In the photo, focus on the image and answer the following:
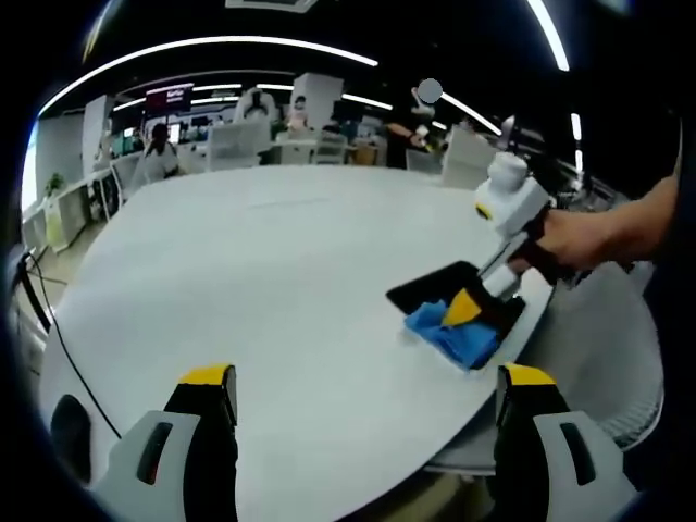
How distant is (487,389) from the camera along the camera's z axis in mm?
194

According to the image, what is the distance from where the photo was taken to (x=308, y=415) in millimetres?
158

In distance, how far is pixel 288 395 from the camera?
6.71 inches

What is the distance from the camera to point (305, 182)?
0.815m

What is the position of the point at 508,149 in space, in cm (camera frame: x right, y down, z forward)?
(139.0, -108.5, 163.3)

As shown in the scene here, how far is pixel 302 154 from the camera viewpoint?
2.858m

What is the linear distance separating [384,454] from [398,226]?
0.480 meters

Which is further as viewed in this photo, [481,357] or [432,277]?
[432,277]

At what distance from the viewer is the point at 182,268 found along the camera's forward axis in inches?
11.07

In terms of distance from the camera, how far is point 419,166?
1655 millimetres

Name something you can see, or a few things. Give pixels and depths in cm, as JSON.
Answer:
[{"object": "broad white worktop", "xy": [272, 272], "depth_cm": 31.4}]

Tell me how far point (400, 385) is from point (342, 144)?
3458 mm

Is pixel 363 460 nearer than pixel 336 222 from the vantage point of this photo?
Yes

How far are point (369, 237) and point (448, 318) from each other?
10.40 inches

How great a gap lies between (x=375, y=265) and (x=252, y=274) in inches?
7.50

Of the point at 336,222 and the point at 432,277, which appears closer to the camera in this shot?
the point at 432,277

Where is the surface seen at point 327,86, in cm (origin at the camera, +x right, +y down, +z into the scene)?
(-68.1, -383.2, 382.9)

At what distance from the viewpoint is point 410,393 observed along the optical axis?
189mm
